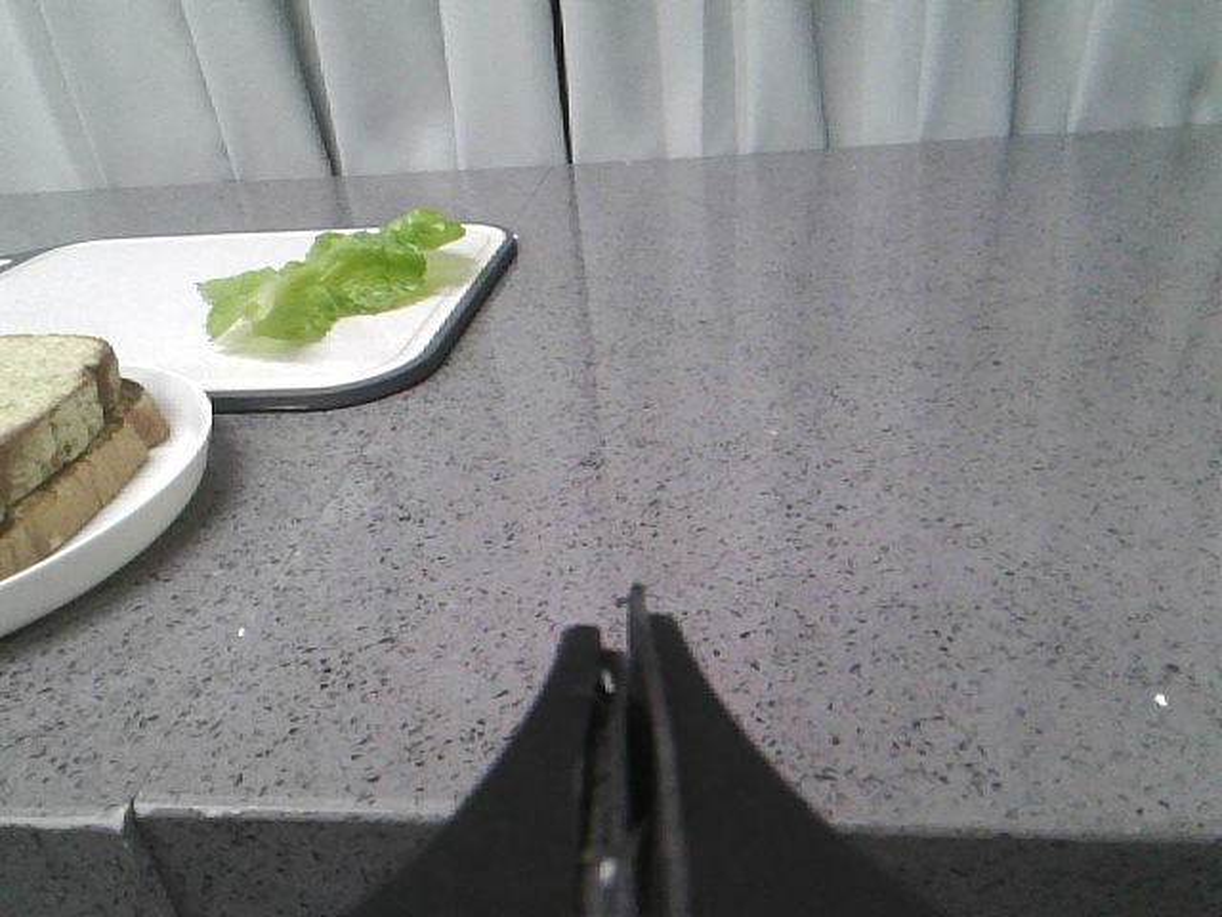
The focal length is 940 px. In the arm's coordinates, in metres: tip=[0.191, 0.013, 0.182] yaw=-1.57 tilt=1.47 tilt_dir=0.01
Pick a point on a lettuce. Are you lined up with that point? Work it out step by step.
Lettuce: pixel (354, 272)
Going straight down, the gripper lands: below the picture
Offset right in the picture ≈ -0.136 m
Offset up in the picture ≈ 0.367 m
Picture right, in the arm's axes = (cos(yaw), sin(yaw)) = (cos(-1.57), sin(-1.57)) = (0.001, -1.000)
Picture up, in the arm's axes = (-sin(yaw), cos(yaw)) = (1.000, 0.001)
Move = offset right × picture right + offset up × picture up = -0.136 × (0.001, -1.000) + 0.367 × (1.000, 0.001) = (0.367, 0.136) m
Goal = tip + move = (0.191, 0.013) + (0.367, 0.136) = (0.558, 0.149) m
Distance to move = √(0.367² + 0.136²) = 0.391 m
Lined up (within 0.02 m)? 0.391 ≥ 0.02, so no
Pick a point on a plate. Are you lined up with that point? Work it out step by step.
Plate: pixel (128, 524)
Going straight down, the gripper lands: below the picture
Offset right in the picture ≈ -0.149 m
Offset up in the picture ≈ 0.145 m
Picture right, in the arm's axes = (cos(yaw), sin(yaw)) = (cos(-1.57), sin(-1.57)) = (0.001, -1.000)
Picture up, in the arm's axes = (-sin(yaw), cos(yaw)) = (1.000, 0.001)
Move = offset right × picture right + offset up × picture up = -0.149 × (0.001, -1.000) + 0.145 × (1.000, 0.001) = (0.145, 0.149) m
Goal = tip + move = (0.191, 0.013) + (0.145, 0.149) = (0.336, 0.162) m
Distance to move = √(0.145² + 0.149²) = 0.208 m
Lined up (within 0.02 m)? 0.208 ≥ 0.02, so no
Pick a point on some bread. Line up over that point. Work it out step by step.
Bread: pixel (83, 482)
Going straight down, the gripper lands: below the picture
Offset right in the picture ≈ -0.179 m
Offset up in the picture ≈ 0.176 m
Picture right, in the arm's axes = (cos(yaw), sin(yaw)) = (cos(-1.57), sin(-1.57)) = (0.001, -1.000)
Picture up, in the arm's axes = (-sin(yaw), cos(yaw)) = (1.000, 0.001)
Move = offset right × picture right + offset up × picture up = -0.179 × (0.001, -1.000) + 0.176 × (1.000, 0.001) = (0.176, 0.179) m
Goal = tip + move = (0.191, 0.013) + (0.176, 0.179) = (0.367, 0.192) m
Distance to move = √(0.176² + 0.179²) = 0.251 m
Already lined up (within 0.02 m)? 0.251 ≥ 0.02, so no
